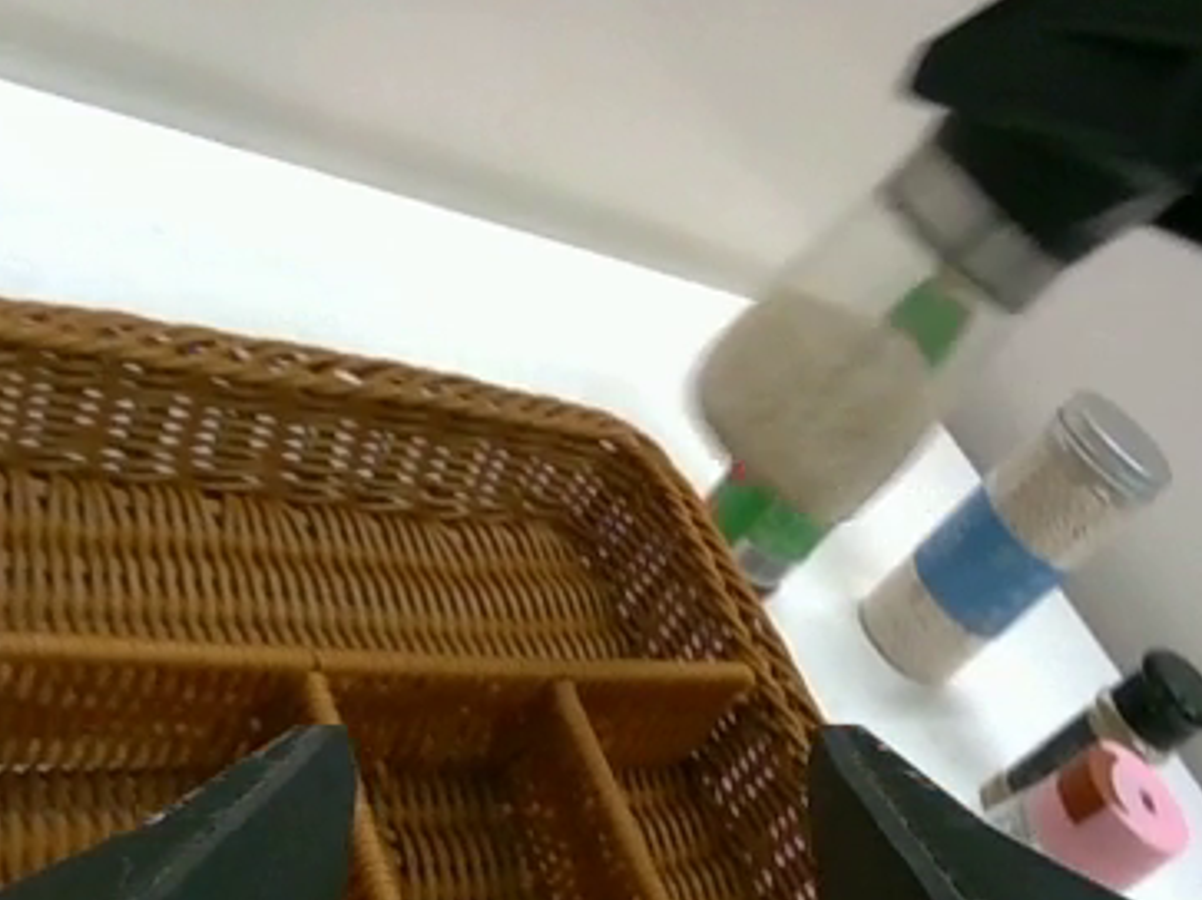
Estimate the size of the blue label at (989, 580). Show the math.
True span: about 5.4 cm
Edge pixels: (941, 527), (1019, 613)
Span in the image = sqrt((1019 - 941)^2 + (613 - 527)^2) = 116 px
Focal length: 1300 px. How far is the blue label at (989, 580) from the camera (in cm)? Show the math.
Depth = focal length * true span / span in the image = 1300 * 5.4 / 116 = 60.5 cm
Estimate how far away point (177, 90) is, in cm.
60.4
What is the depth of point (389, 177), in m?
0.689
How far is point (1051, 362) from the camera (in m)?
0.894
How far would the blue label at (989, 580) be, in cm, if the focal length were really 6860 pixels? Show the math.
Depth = focal length * true span / span in the image = 6860 * 5.4 / 116 = 319.3 cm
